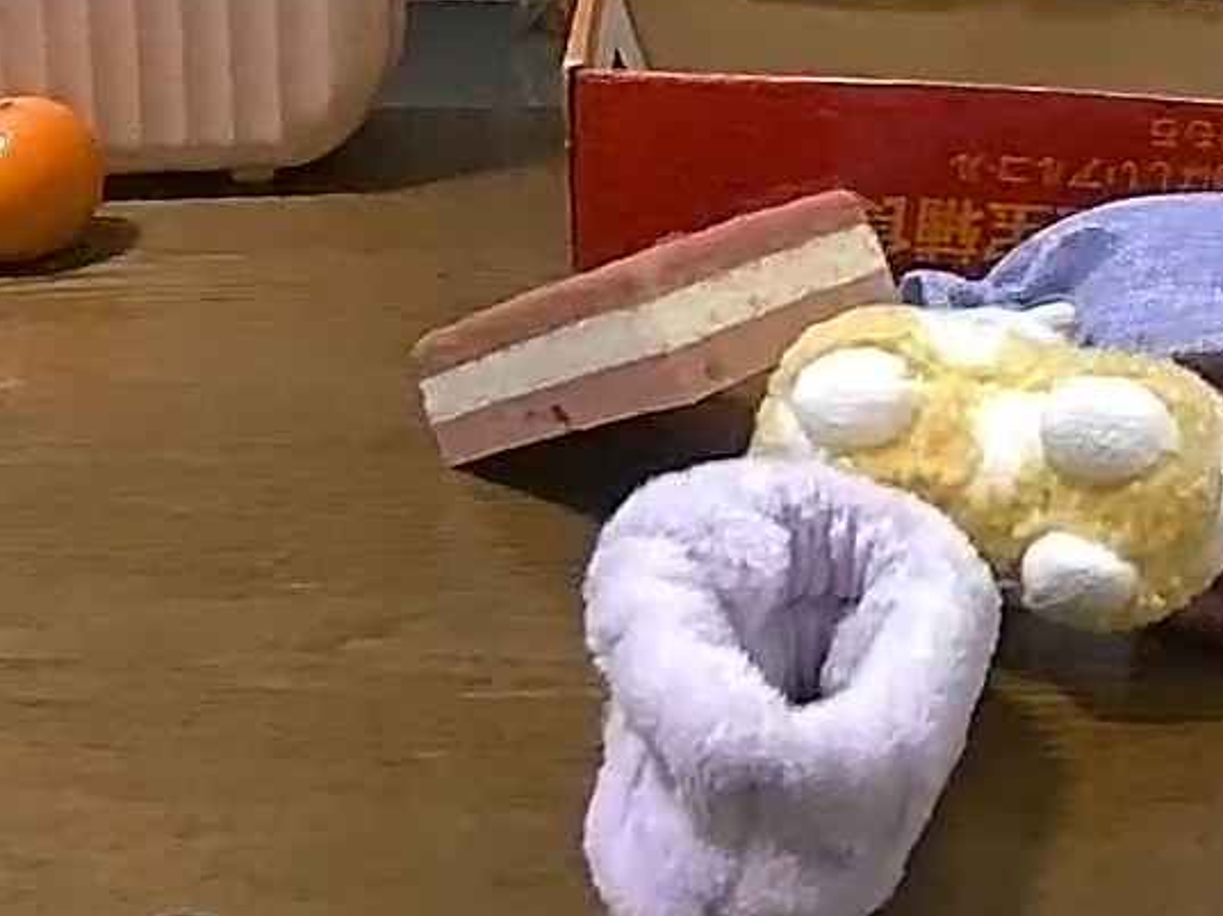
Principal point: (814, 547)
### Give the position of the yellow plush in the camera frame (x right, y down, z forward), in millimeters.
(40, -17, 323)

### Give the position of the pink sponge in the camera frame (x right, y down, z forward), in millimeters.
(-26, -37, 348)

